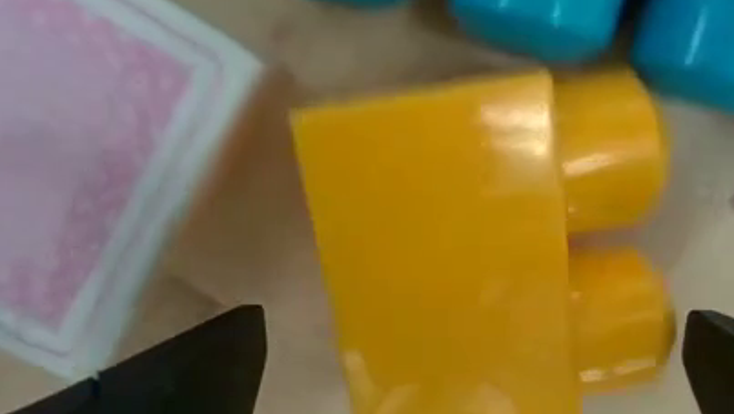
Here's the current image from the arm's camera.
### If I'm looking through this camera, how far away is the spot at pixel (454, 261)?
9 cm

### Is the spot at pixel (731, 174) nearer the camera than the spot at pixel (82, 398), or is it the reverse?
the spot at pixel (82, 398)

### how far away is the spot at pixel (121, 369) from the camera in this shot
8 cm

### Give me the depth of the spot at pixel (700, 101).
10 cm

